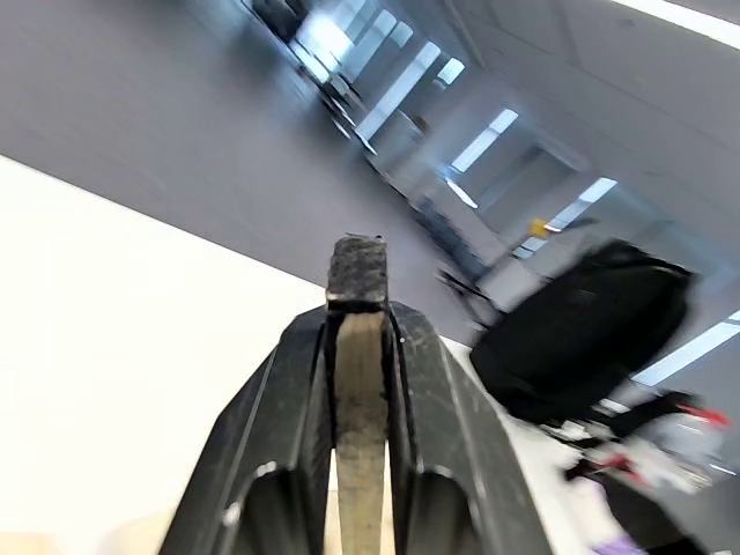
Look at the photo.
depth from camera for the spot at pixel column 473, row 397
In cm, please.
around 6.2 centimetres
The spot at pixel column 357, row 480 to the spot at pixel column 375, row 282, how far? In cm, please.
around 5.3 centimetres
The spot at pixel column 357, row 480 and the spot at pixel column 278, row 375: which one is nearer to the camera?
the spot at pixel column 278, row 375
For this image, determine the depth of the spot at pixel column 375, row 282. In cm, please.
around 7.6 centimetres
